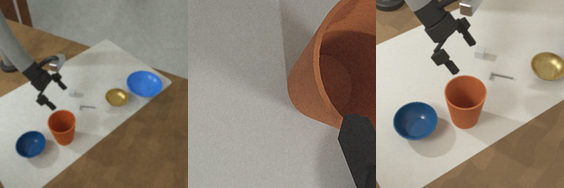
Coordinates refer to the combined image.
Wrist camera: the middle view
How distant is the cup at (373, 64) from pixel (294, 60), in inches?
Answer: Straight line: 2.4 inches.
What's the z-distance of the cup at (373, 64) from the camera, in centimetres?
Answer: Depth: 21.4 centimetres.
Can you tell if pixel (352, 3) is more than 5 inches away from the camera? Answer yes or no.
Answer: yes
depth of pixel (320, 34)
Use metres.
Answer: I'd estimate 0.140 metres.
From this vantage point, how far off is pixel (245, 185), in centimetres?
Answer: About 21.5 centimetres from the camera.
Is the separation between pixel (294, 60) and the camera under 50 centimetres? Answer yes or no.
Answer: yes
